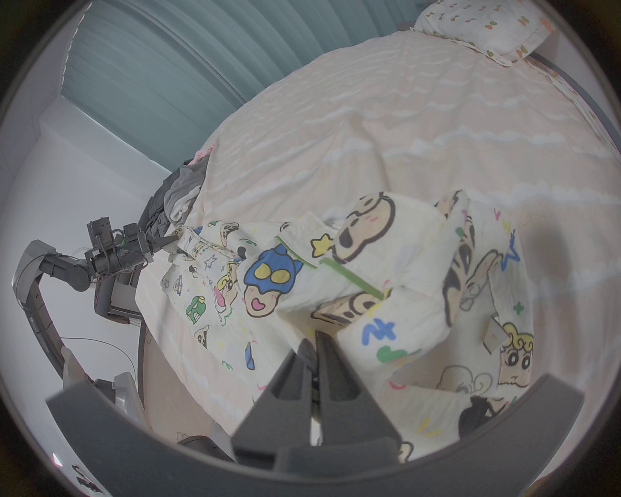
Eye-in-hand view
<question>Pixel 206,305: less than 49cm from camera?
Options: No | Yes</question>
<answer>Yes</answer>
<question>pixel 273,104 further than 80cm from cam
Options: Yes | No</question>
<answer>No</answer>
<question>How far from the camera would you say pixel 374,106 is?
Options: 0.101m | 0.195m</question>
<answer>0.195m</answer>
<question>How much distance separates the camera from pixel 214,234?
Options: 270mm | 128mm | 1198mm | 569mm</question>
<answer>270mm</answer>
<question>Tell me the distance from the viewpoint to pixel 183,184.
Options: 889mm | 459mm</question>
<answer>459mm</answer>
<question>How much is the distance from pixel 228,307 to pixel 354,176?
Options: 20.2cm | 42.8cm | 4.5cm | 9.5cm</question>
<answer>20.2cm</answer>
